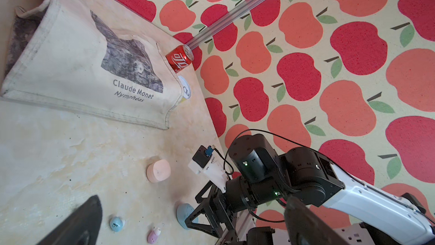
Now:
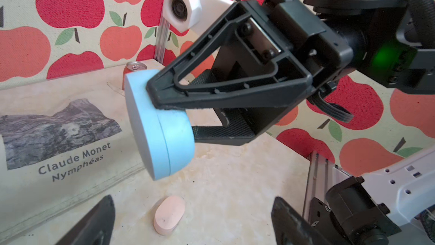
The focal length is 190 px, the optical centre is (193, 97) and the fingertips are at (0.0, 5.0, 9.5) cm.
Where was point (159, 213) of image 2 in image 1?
[156, 166]
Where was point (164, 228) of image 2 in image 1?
[155, 177]
